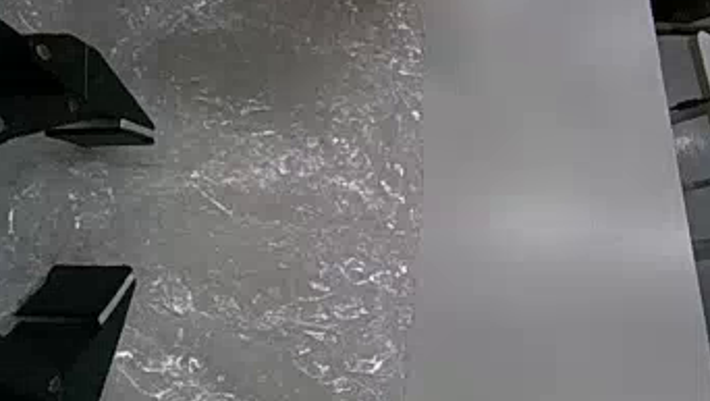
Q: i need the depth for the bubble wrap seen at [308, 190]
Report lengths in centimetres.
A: 20 centimetres
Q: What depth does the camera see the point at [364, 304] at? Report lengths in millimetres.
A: 196 millimetres
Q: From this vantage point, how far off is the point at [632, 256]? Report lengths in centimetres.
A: 34 centimetres
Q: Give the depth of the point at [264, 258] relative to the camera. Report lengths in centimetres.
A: 18 centimetres
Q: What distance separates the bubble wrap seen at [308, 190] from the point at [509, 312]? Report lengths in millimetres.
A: 139 millimetres
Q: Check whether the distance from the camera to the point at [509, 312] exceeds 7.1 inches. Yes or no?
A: yes
